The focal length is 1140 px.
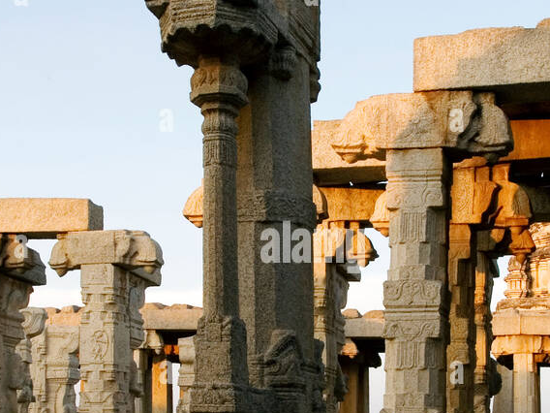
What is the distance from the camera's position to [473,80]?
1200cm

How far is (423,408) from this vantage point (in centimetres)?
1163

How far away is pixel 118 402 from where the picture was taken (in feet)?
59.5

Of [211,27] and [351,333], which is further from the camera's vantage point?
[351,333]

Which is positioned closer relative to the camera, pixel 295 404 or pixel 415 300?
pixel 295 404

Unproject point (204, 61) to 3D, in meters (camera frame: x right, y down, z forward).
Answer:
(-0.38, -0.78, 6.27)

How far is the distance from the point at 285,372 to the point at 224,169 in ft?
3.94

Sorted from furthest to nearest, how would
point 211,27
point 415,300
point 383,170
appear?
point 383,170
point 415,300
point 211,27

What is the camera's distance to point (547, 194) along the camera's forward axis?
57.5 feet

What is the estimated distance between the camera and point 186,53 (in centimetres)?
629

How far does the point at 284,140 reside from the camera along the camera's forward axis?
678cm

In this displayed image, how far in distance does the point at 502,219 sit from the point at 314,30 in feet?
29.0

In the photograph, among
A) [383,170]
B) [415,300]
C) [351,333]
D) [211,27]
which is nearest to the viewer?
[211,27]

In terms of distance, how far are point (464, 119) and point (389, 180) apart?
41.4 inches

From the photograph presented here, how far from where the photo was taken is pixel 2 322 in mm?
19446

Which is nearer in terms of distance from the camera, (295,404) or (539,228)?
(295,404)

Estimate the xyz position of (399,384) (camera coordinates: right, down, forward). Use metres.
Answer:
(1.30, 1.86, 11.78)

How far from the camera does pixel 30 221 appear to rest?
18.9 m

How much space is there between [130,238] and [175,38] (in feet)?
42.1

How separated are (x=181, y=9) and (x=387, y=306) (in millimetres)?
6576

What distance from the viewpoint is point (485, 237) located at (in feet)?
53.4

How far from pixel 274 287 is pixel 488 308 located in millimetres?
10357

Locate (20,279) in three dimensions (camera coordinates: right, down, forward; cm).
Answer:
(-440, 127, 1985)
